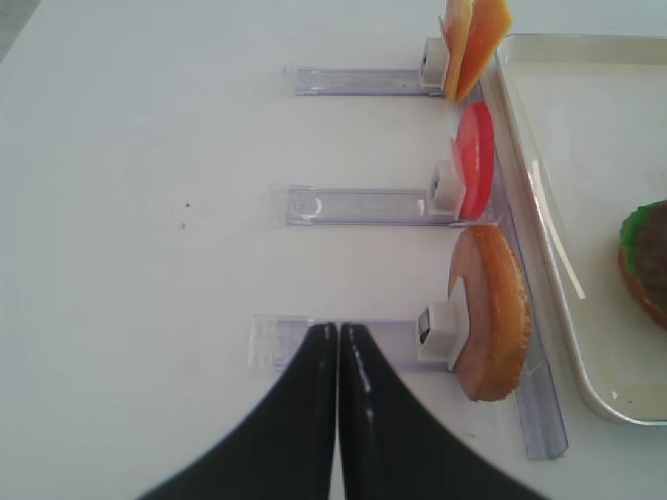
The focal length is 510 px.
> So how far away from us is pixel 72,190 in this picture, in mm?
437 millimetres
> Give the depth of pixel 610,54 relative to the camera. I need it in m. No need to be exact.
0.49 metres
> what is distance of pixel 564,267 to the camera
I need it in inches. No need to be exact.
14 inches
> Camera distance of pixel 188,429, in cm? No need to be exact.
32 centimetres
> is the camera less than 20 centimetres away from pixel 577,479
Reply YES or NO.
NO
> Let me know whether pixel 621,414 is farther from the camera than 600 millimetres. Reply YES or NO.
NO
